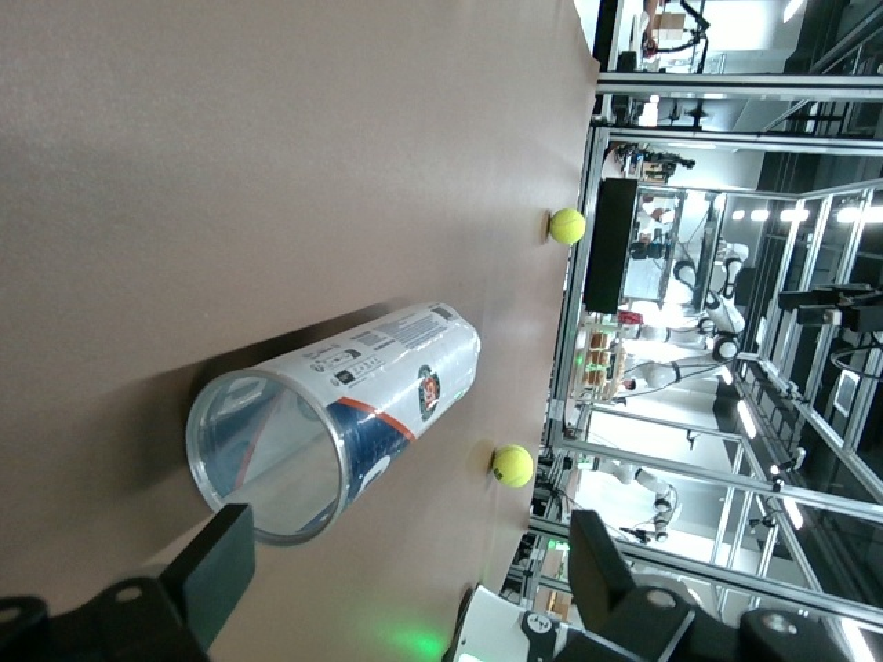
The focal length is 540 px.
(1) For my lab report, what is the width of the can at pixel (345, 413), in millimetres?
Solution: 72 millimetres
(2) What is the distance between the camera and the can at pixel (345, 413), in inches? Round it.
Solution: 9 inches
